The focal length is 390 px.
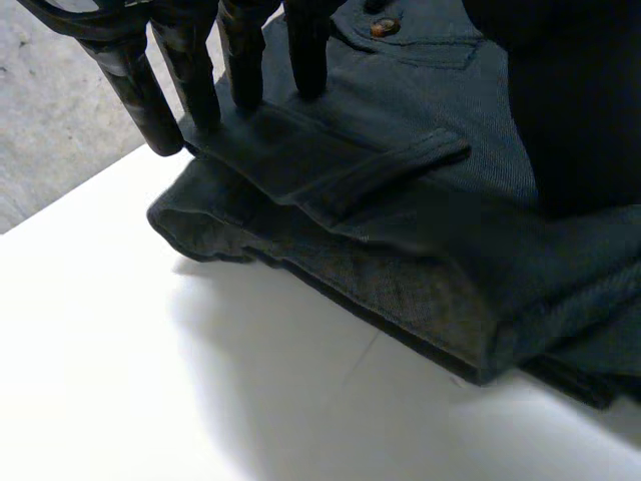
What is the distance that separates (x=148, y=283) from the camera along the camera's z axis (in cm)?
36.1

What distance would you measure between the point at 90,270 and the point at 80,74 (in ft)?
0.968

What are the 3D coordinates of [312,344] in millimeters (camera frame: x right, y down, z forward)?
(-6, 73, 285)

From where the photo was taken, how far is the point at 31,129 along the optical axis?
0.489 meters

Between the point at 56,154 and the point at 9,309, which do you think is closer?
the point at 9,309

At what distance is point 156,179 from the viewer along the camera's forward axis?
492 mm

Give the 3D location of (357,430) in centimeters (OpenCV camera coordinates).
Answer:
(2.2, 11.3, 23.7)

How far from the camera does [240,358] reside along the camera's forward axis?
287mm

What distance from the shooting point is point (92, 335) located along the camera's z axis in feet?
1.084

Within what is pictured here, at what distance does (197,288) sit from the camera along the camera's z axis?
34.5 cm

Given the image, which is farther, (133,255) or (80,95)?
(80,95)

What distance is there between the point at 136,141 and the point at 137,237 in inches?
9.19

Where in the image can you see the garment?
(421, 200)

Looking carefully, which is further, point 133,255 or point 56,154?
point 56,154

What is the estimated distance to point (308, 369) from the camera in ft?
0.890

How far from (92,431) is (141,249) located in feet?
0.598

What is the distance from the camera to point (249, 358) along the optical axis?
11.28 inches

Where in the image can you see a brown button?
[381, 28]

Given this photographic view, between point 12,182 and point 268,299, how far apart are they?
39.4cm
